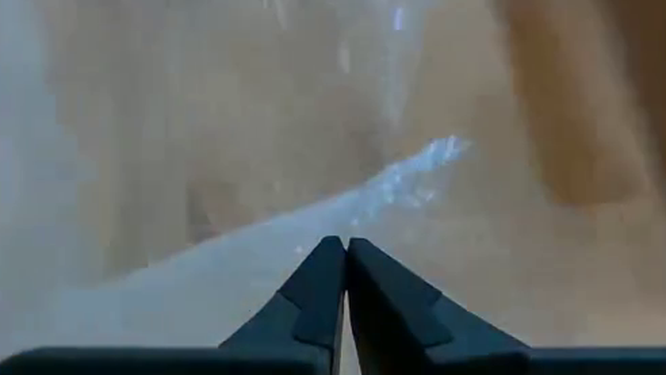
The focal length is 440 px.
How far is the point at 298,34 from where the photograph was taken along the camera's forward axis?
21.0 centimetres

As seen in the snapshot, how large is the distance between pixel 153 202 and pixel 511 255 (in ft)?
0.519

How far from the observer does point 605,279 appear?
0.643 ft

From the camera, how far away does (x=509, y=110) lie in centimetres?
21.0

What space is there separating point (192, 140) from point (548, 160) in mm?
163

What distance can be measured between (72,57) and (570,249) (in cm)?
24.4

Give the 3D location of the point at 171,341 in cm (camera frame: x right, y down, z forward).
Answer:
(-6.7, 6.4, 17.7)

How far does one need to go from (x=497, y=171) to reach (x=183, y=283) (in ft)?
0.484

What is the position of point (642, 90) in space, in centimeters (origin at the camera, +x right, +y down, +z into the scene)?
(14.9, -4.7, 21.6)

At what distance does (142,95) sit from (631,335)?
241 mm

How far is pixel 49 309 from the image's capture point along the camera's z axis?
0.176 meters

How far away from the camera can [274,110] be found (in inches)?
7.92

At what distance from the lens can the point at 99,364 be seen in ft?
0.111

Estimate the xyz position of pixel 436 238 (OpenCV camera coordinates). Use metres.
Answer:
(0.045, 0.023, 0.194)

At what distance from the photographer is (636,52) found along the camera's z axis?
22.1 centimetres

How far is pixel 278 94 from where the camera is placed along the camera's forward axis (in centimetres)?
20.3

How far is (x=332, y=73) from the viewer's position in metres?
0.207

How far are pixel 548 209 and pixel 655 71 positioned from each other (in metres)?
0.092
